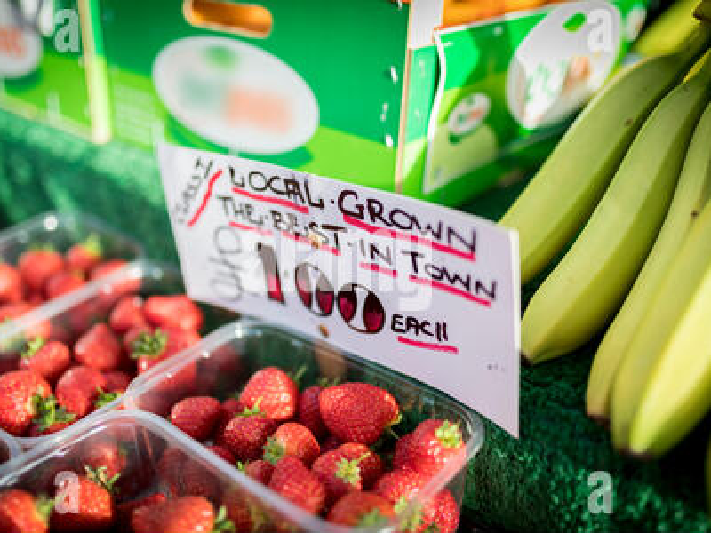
Of the yellow banana at (615, 228) and the clear plastic punnet at (311, 366), the camera is farther from the clear plastic punnet.
The ripe red strawberry at (175, 516) lies at roughly forty-one centimetres from the camera.
In camera coordinates, the white label on box at (354, 272) has a depth of forty-six centimetres.
